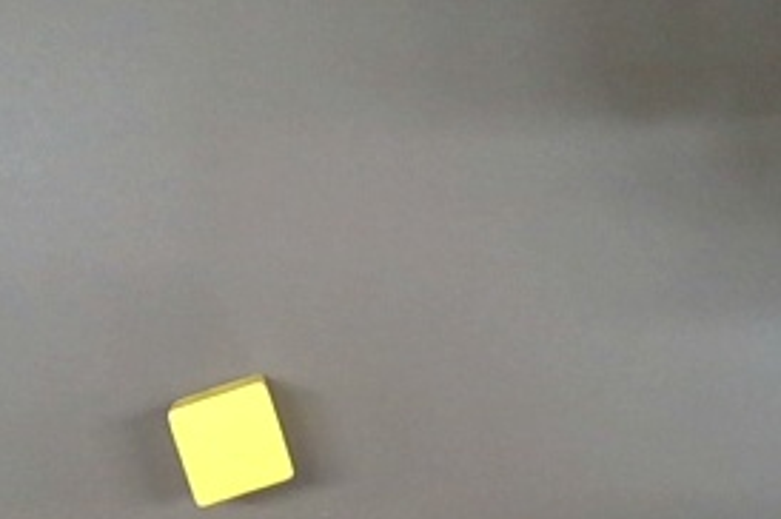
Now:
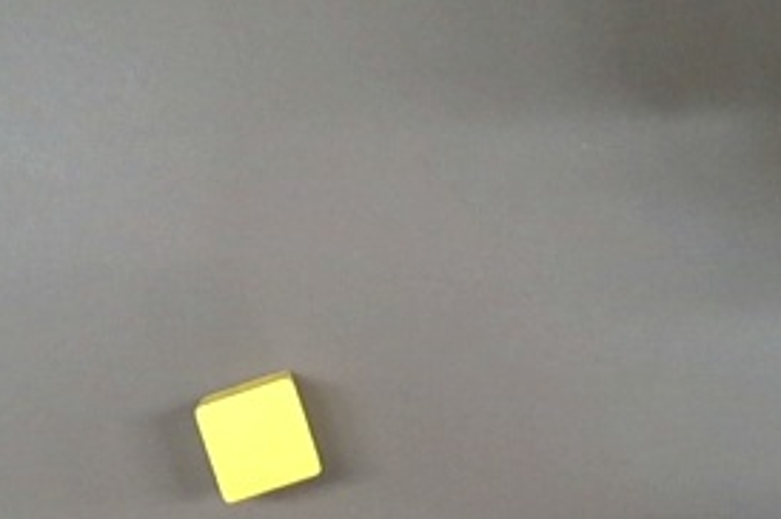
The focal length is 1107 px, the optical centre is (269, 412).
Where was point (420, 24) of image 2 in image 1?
[395, 30]
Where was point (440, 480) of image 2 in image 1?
[412, 484]
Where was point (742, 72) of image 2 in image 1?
[712, 82]
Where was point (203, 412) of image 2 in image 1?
[176, 415]
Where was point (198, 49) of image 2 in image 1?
[173, 52]
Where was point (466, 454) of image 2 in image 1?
[438, 459]
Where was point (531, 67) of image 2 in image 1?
[504, 74]
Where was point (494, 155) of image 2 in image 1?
[467, 161]
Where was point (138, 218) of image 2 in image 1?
[112, 220]
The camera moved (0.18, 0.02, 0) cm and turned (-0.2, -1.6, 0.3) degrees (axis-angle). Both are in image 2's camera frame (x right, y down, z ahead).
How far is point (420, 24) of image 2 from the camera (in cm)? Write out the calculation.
Match in image 1: (395, 30)
Lens distortion: small
Corrected for the turn = (395, 30) rotated by (0.2, 1.6, -0.3) degrees = (425, 24)
Disparity in x = 425 - 420 = 5 px, too small to triangulate
Depth by eye ~ 55.1 cm
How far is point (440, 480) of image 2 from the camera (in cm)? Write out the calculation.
Match in image 1: (412, 484)
Lens distortion: small
Corrected for the turn = (412, 484) rotated by (0.2, 1.6, -0.3) degrees = (444, 480)
Disparity in x = 444 - 440 = 4 px, too small to triangulate
Depth by eye ~ 57.7 cm
